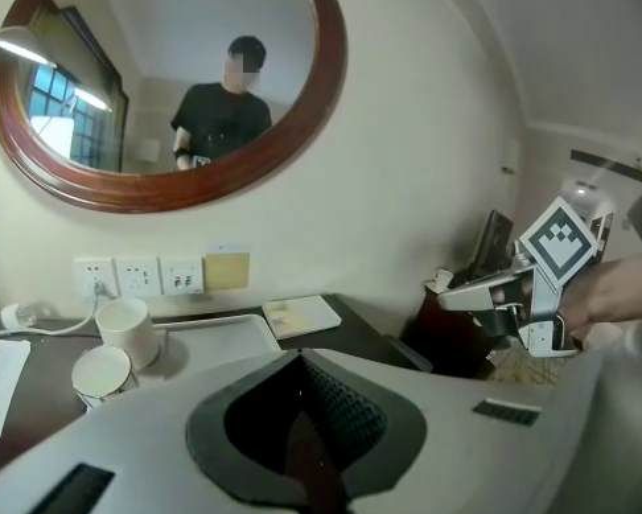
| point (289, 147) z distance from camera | 38.4 centimeters |
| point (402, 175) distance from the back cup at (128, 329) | 80.0 centimeters |
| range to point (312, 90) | 36.5 centimeters |
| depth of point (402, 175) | 63.8 centimeters |
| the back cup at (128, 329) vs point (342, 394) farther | The back cup at (128, 329) |
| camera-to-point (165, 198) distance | 28.8 centimeters |
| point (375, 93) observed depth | 46.4 centimeters |
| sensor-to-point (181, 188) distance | 29.9 centimeters |
